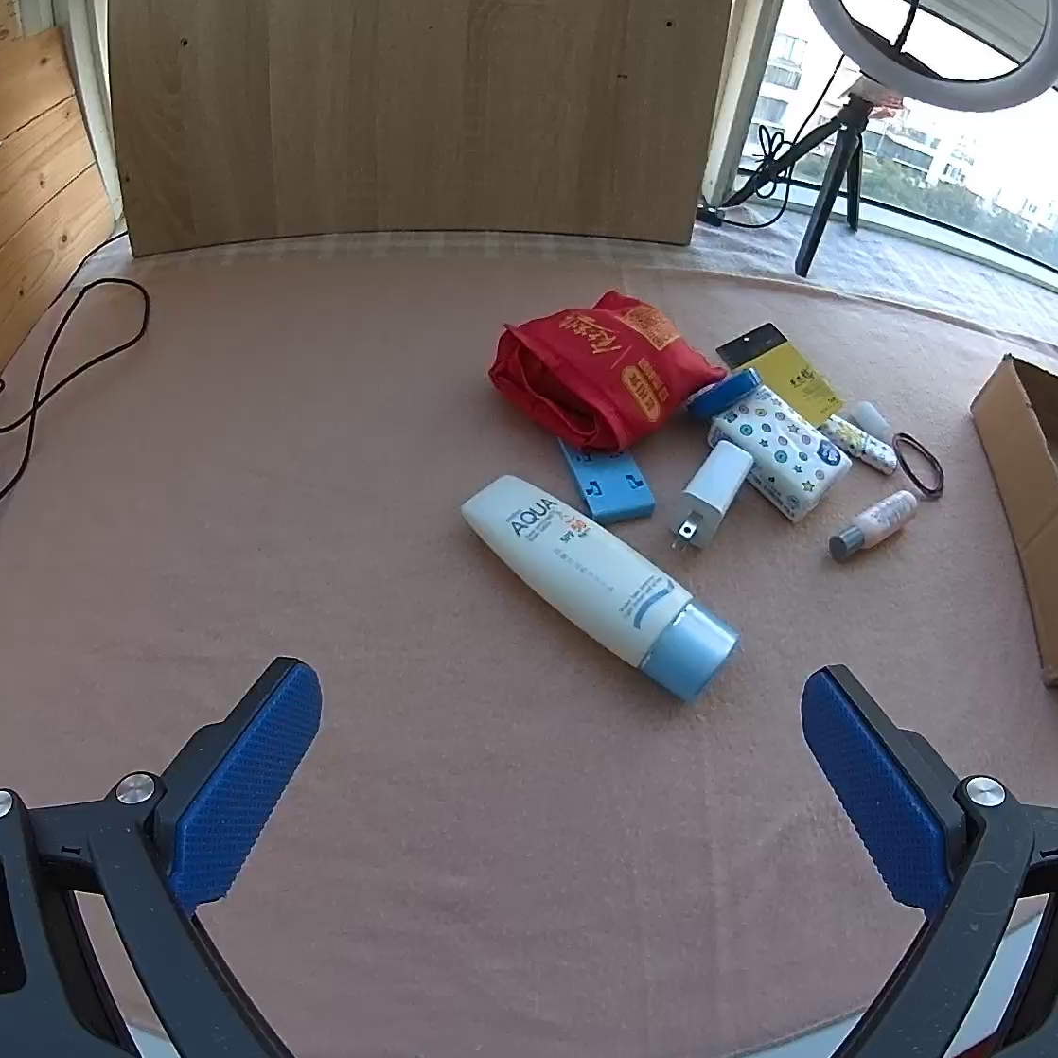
Q: To separate the white sunscreen tube located at column 589, row 576 from the worktop located at column 276, row 510 by inserting the gripper between them, on which side of the worktop located at column 276, row 510 does it enter in the image, left or right?
A: right
Q: To reach the white sunscreen tube located at column 589, row 576 starting at the worktop located at column 276, row 510, which would be the wrong way to move in the image, left or right?
A: left
